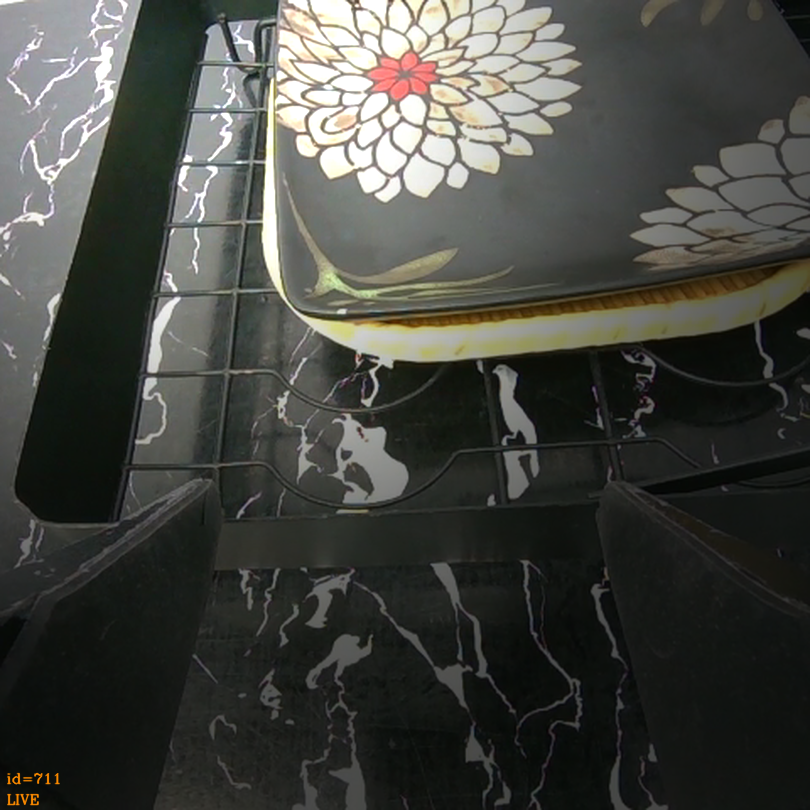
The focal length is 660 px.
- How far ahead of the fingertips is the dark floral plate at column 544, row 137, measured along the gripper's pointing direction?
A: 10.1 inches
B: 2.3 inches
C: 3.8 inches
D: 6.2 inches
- D: 6.2 inches
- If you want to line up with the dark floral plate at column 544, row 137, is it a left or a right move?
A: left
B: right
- B: right
